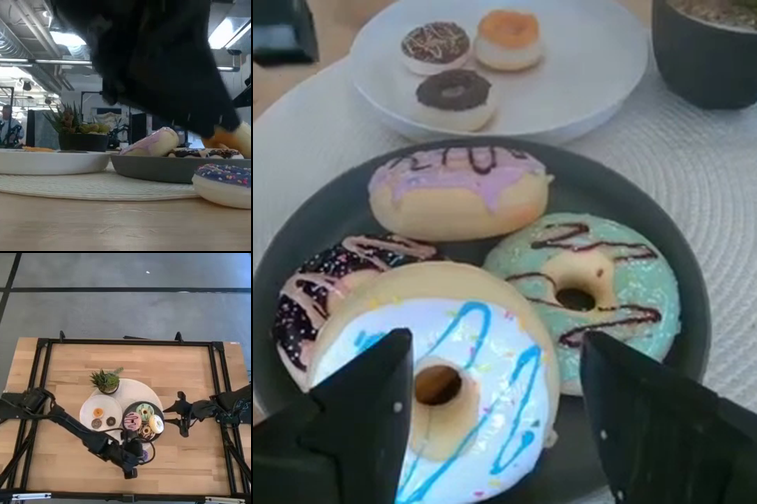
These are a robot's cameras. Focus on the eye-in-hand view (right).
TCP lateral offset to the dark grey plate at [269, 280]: Left: 9 centimetres
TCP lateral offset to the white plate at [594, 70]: Right: 8 centimetres
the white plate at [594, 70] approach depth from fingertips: 26 centimetres
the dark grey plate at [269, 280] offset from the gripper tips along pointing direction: 12 centimetres
